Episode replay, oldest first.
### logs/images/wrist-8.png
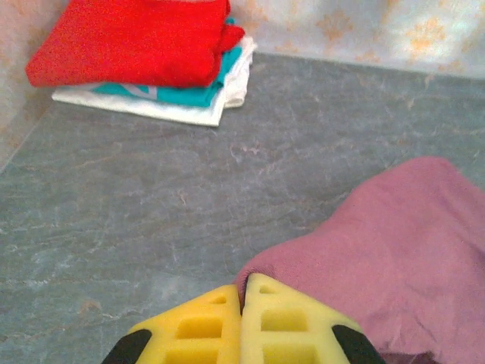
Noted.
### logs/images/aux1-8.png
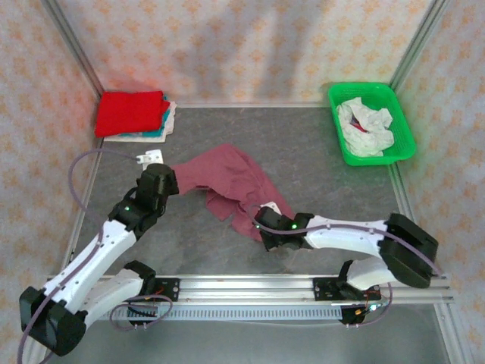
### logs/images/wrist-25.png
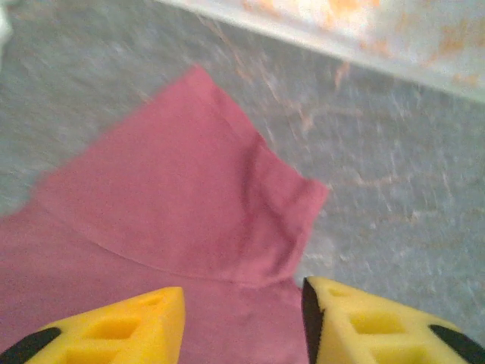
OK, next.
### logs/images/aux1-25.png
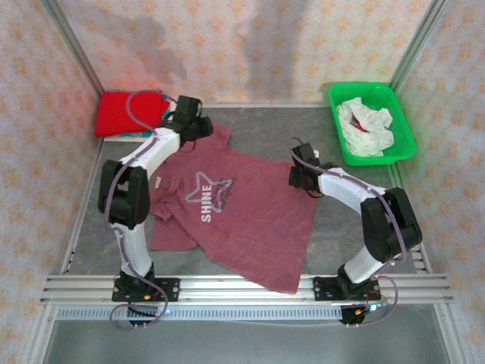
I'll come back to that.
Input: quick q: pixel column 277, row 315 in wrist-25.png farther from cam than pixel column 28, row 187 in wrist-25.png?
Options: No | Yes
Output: Yes
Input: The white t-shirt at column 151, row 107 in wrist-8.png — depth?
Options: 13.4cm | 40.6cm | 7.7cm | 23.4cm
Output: 40.6cm
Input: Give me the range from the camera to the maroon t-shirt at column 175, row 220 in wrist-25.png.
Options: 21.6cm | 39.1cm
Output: 21.6cm
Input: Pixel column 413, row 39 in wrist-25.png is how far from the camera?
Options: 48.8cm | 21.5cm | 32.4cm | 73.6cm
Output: 32.4cm
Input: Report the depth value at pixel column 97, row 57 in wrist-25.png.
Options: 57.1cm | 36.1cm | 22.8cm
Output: 22.8cm
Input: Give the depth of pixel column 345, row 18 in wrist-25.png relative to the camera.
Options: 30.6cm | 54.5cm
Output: 30.6cm
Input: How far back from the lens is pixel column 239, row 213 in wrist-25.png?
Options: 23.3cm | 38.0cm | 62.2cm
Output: 23.3cm
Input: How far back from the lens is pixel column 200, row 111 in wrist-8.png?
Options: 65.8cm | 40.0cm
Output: 40.0cm
